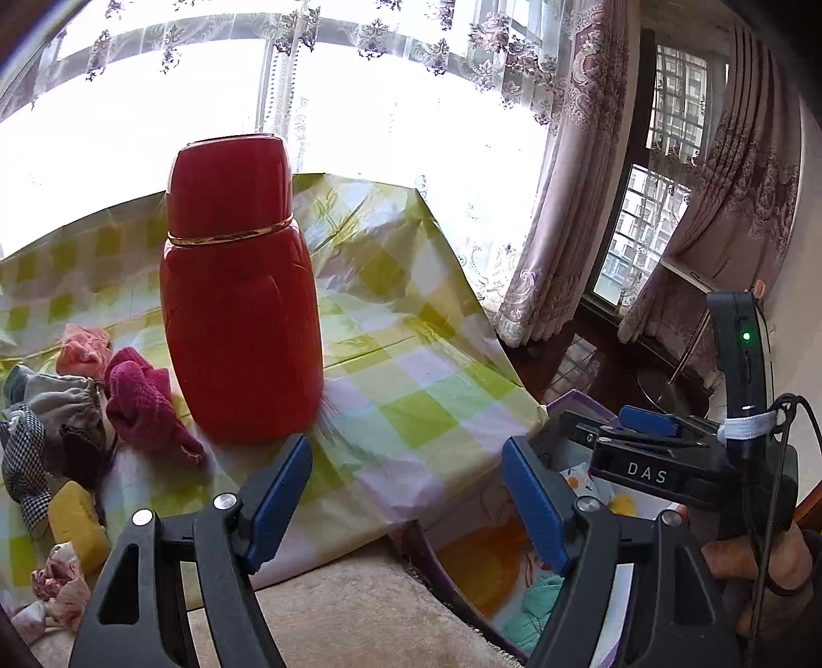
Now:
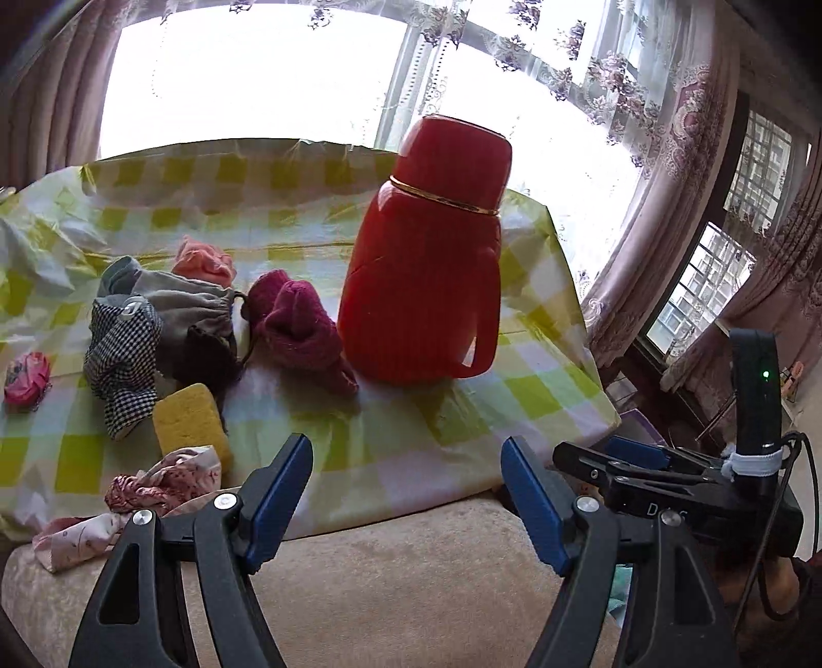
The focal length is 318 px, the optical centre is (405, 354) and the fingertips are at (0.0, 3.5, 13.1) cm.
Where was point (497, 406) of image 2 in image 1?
[366, 443]
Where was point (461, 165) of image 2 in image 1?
[226, 189]
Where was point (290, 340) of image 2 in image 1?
[126, 425]
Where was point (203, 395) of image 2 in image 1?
[73, 492]
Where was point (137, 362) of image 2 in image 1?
[26, 470]
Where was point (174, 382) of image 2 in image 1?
[66, 479]
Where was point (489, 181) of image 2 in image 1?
[260, 194]
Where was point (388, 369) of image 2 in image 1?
[232, 430]
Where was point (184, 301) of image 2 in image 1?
[58, 401]
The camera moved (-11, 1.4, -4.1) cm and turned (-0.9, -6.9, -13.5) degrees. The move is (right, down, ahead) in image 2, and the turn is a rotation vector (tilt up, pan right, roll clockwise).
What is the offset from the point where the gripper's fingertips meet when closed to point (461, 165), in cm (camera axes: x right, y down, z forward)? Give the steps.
In image 1: (226, 189)
Lens distortion: too large to triangulate
Depth: about 19.5 cm
Right of the camera: about 4.0 cm
Down from the camera: about -13.5 cm
Offset = (right, down, depth) - fingertips = (4.0, -13.5, 19.5) - (0.0, 3.5, 13.1) = (4.0, -17.0, 6.4) cm
Between the fingers? no
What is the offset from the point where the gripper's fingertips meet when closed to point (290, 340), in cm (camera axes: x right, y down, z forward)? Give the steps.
In image 1: (126, 425)
Lens distortion: too large to triangulate
Depth: about 23.3 cm
Right of the camera: about -8.9 cm
Down from the camera: about -1.1 cm
Offset = (right, down, depth) - fingertips = (-8.9, -1.1, 23.3) - (0.0, 3.5, 13.1) = (-8.9, -4.6, 10.2) cm
Between the fingers? no
